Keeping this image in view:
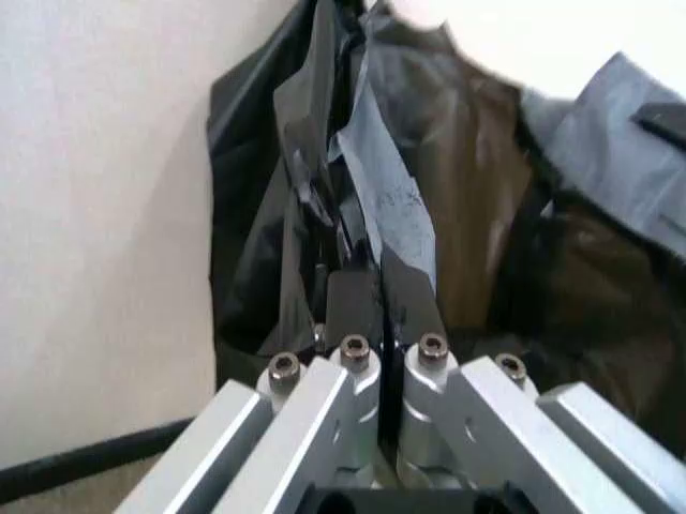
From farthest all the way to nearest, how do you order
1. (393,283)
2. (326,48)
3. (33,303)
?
1. (33,303)
2. (326,48)
3. (393,283)

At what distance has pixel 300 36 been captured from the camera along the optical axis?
315mm

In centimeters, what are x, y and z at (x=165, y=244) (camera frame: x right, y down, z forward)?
(-20.8, -1.4, 40.3)

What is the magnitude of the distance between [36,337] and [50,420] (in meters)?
0.107

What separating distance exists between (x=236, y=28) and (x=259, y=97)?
2.65 inches

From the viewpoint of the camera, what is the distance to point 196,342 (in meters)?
0.478

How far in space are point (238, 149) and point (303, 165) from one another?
0.216 metres

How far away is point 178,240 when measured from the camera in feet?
1.337

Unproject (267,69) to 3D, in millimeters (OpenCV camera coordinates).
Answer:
(-69, -132, 316)

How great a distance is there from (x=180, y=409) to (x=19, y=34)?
0.387 metres

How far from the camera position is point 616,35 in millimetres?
554

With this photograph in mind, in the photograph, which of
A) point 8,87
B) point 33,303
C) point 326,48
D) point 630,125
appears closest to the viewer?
point 326,48

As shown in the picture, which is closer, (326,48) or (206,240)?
(326,48)

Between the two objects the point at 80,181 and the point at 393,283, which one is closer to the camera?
the point at 393,283

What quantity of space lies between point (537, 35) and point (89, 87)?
553 millimetres

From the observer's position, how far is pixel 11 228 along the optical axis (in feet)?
1.095

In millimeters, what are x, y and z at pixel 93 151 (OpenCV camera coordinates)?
(-245, -81, 335)

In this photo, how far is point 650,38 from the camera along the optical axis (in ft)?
1.929

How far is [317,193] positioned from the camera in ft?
0.456

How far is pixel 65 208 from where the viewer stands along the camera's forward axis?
34.6 centimetres

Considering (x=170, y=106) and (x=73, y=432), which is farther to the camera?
(x=73, y=432)

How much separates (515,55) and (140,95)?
47.8 centimetres

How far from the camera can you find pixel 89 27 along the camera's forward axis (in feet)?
0.972
